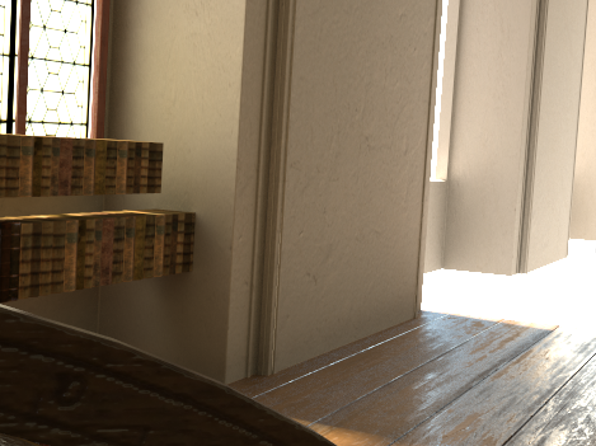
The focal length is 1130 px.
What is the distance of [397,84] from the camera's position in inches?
357

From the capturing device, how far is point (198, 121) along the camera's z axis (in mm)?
6842

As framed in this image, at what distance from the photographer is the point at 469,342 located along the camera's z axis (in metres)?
8.88

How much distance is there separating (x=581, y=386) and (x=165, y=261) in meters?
2.90

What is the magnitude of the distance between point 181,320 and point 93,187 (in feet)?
4.51

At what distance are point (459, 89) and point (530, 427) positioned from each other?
8.58 m

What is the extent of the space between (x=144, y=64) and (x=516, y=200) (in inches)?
313

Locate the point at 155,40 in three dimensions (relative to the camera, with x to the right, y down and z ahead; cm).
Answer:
(-86, -111, 694)

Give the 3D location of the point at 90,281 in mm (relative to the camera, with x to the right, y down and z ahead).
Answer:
(-1064, 303, 5889)

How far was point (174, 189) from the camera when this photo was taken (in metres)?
6.93

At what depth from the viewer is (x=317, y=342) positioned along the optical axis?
7931mm

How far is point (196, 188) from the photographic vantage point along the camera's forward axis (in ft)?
22.5

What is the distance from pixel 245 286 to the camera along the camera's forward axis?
7.00 metres

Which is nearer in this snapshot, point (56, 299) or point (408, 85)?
point (56, 299)

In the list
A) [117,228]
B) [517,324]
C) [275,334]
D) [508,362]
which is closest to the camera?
[117,228]

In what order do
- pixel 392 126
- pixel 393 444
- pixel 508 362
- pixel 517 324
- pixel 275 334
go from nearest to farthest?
pixel 393 444 → pixel 275 334 → pixel 508 362 → pixel 392 126 → pixel 517 324

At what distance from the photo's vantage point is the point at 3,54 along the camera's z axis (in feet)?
20.0

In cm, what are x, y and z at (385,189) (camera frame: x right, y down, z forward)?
(71, -26, 902)

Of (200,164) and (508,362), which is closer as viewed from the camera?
(200,164)

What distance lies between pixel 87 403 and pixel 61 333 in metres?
0.03

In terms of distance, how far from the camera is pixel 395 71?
900 cm

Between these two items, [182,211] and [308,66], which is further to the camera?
[308,66]

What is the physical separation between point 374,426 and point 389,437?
237 millimetres
